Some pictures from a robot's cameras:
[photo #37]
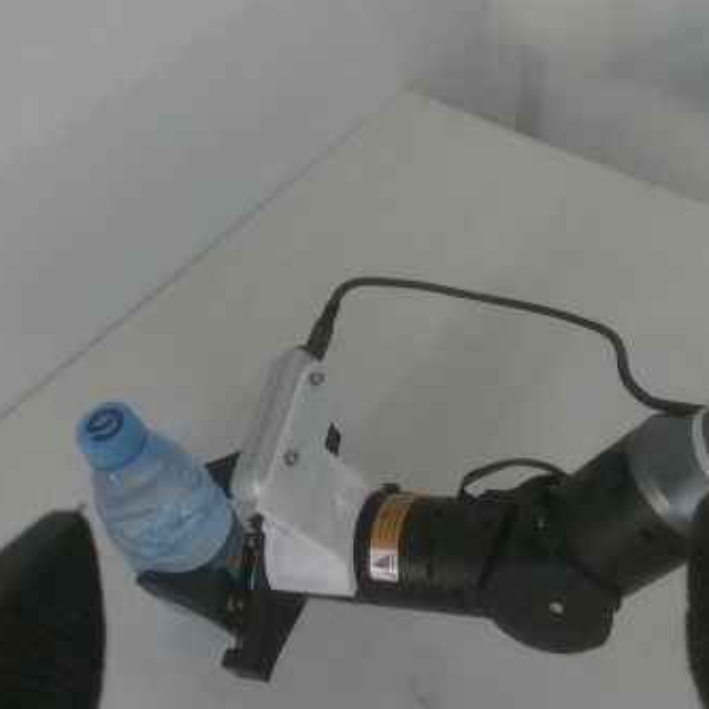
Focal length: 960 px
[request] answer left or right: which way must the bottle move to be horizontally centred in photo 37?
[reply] right
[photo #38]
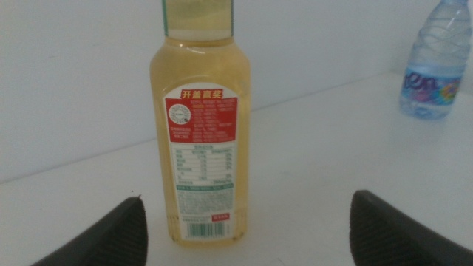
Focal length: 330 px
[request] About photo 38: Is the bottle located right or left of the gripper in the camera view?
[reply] right
